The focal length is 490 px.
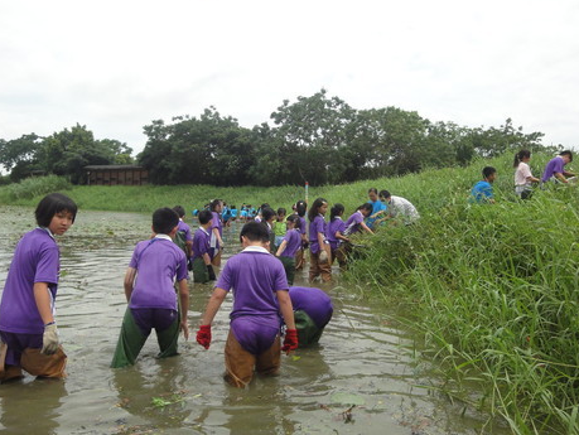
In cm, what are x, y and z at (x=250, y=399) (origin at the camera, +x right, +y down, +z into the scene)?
(-34, 158, 424)

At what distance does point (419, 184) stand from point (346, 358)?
40.1 feet

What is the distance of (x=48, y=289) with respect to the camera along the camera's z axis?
13.0ft

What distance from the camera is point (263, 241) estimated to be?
466 cm

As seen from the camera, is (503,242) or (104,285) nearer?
(503,242)

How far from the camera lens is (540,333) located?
435 centimetres

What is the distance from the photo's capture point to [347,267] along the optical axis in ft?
34.3

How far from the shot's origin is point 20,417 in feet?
12.1

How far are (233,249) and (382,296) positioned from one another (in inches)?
358

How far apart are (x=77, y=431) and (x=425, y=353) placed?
3689mm

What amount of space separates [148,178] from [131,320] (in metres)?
49.2

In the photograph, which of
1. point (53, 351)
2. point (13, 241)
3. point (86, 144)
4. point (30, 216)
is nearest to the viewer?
point (53, 351)

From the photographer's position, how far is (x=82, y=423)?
3651 mm

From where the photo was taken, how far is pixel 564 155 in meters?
9.74

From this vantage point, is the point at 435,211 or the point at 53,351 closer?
the point at 53,351

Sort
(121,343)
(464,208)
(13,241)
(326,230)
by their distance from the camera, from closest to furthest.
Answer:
(121,343) < (464,208) < (326,230) < (13,241)

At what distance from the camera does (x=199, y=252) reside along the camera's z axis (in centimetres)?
967

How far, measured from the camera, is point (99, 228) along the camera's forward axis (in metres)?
24.2

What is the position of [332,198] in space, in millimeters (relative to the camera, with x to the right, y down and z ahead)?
(2166, -969, 24919)

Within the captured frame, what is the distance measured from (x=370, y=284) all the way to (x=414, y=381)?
4.60 meters

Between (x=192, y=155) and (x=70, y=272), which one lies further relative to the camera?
(x=192, y=155)

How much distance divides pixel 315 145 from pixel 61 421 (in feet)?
122

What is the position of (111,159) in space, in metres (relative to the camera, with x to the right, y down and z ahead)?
(-21.75, -7.10, 58.32)
